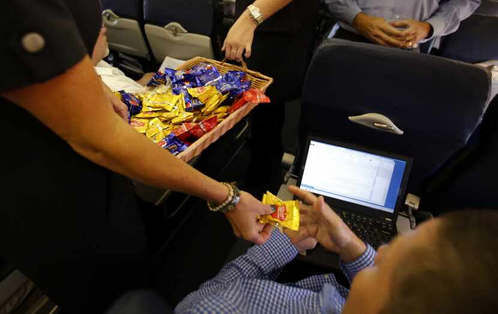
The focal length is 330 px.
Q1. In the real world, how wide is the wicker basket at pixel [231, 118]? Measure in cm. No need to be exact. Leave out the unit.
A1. 35

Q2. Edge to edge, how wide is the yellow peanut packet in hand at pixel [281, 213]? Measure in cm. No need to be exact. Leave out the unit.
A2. 7

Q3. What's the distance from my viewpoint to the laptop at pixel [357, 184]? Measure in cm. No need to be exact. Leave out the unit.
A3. 93

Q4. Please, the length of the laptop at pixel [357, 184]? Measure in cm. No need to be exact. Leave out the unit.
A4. 32

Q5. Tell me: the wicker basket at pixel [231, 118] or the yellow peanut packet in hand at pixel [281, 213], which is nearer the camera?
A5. yellow peanut packet in hand

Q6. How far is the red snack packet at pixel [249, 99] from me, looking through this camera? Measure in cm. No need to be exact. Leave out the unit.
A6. 99

